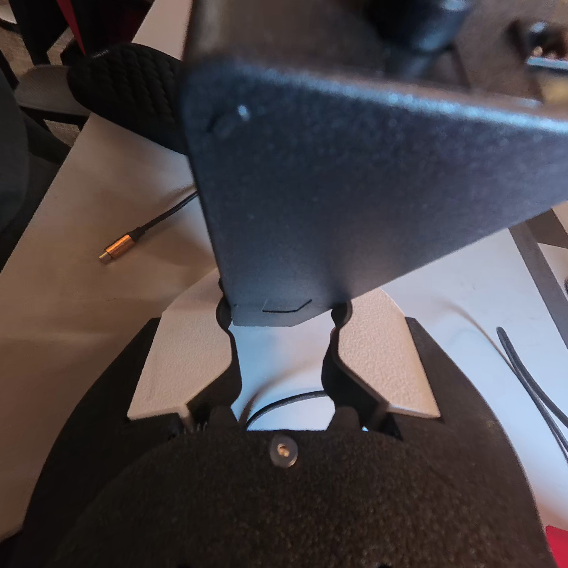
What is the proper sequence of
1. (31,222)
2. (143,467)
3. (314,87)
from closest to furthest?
(314,87)
(143,467)
(31,222)

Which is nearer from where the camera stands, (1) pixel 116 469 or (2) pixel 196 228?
(1) pixel 116 469

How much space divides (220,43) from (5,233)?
0.258m

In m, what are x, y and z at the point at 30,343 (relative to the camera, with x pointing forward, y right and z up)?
(0.159, -0.168, -0.039)

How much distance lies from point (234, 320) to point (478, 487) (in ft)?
0.345

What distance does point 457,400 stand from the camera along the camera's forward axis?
0.206 feet

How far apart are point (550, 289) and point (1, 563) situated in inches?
21.65

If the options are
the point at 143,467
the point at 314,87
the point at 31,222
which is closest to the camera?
the point at 314,87

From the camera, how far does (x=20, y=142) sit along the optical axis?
0.627ft

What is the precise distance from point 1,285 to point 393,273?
25.1 centimetres

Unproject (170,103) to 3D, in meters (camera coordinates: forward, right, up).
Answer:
(0.256, -0.122, 0.194)

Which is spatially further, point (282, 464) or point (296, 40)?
point (282, 464)

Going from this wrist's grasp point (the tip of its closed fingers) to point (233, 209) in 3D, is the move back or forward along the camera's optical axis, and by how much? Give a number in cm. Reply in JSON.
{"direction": "back", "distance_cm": 10.1}

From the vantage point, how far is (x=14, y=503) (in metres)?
0.128

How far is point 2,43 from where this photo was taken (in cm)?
112.9

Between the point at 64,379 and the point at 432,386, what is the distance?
20.7 cm

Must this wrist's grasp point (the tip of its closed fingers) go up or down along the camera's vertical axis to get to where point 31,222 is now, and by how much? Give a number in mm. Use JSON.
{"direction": "up", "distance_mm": 40}

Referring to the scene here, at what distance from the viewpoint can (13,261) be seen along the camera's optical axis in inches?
6.91

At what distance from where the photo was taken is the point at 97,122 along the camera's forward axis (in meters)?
0.247

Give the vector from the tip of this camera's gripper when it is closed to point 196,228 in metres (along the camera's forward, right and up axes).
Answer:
(0.081, -0.082, 0.044)

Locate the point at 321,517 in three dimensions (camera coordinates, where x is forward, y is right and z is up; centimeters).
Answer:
(4.1, 0.6, -4.0)

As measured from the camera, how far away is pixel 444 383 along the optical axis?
0.219ft

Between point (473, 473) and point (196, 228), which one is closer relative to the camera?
point (473, 473)

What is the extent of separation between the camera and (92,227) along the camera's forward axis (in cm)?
20.1

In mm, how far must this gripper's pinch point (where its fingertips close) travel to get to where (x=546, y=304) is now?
379

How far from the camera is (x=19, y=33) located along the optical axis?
46.65 inches

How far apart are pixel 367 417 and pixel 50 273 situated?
23.2 centimetres
